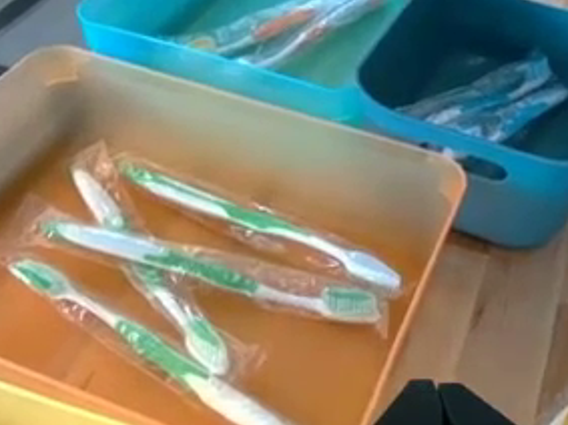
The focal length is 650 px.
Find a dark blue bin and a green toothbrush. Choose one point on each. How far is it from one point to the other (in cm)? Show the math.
Dark blue bin: pixel (466, 27), depth ≈ 47.4 cm
Green toothbrush: pixel (342, 303), depth ≈ 33.6 cm
Difference across the image ≈ 22.1 cm
Depth difference = 47.4 - 33.6 = 13.8 cm
Straight-line distance = √(difference across the image² + depth difference²) = √(22.1² + 13.8²) = 26.1 cm
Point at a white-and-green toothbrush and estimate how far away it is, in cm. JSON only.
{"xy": [203, 341], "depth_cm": 31.5}
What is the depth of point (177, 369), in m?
0.309
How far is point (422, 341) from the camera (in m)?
0.341
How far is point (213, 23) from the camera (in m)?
0.498
